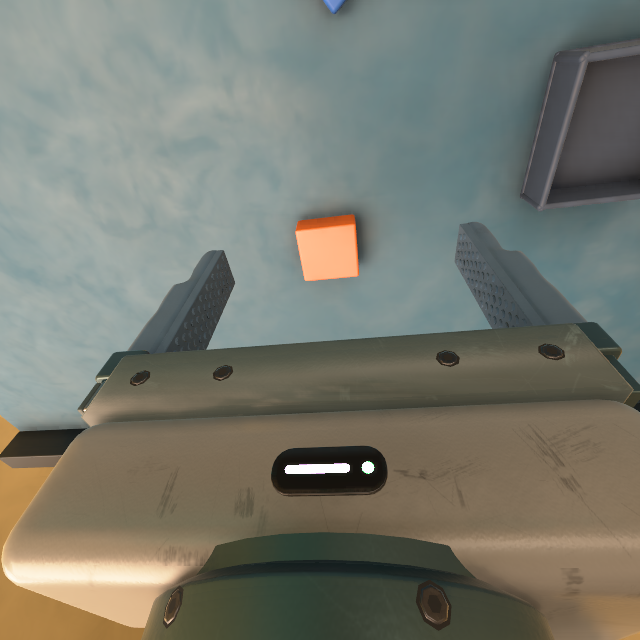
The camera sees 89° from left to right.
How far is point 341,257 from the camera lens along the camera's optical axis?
248mm

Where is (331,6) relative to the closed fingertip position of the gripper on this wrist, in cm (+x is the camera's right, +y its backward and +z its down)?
(-0.3, -0.8, -13.0)

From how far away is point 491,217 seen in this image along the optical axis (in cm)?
24.4

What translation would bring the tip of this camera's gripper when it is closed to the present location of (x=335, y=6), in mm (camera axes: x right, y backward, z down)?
(-1, -8, -130)

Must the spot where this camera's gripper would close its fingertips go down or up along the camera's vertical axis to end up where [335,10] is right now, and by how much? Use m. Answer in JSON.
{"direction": "up", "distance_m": 0.129}

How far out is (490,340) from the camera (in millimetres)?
72

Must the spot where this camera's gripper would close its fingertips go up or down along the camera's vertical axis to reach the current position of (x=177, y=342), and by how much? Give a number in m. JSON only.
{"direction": "down", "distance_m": 0.039}

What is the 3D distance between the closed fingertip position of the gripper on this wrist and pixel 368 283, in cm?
12.9

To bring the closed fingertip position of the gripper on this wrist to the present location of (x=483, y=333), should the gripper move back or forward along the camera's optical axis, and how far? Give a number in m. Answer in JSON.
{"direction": "back", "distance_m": 0.086}

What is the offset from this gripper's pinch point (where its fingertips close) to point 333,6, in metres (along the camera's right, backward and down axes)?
(-0.002, -0.008, -0.130)

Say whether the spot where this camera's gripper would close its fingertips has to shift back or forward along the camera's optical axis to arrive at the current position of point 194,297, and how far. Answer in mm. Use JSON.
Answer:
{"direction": "back", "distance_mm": 32}

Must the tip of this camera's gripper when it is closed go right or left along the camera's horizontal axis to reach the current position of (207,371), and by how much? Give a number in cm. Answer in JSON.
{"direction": "left", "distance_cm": 3.6}

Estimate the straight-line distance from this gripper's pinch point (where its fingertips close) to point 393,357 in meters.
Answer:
0.097

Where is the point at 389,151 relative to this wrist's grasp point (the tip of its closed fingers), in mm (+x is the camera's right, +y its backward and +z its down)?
(37, -58, -81)

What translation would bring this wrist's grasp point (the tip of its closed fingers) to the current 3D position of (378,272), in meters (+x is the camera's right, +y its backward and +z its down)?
(0.040, -0.117, -0.009)

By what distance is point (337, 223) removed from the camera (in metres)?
0.236

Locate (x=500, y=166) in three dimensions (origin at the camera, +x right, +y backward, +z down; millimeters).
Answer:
(123, -222, -104)
